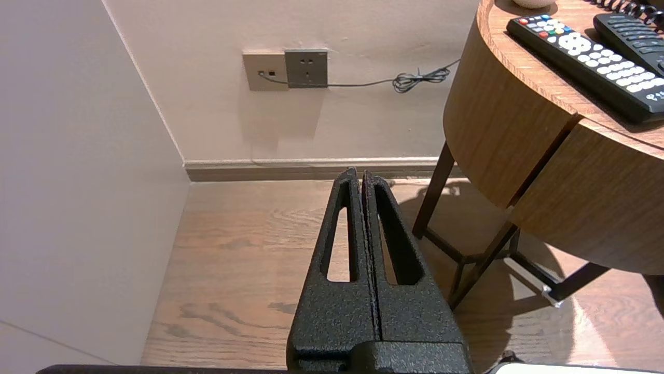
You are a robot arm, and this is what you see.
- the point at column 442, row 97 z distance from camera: 85 cm
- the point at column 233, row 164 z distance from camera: 105 cm
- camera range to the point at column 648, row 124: 29 cm
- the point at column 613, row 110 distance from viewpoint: 30 cm
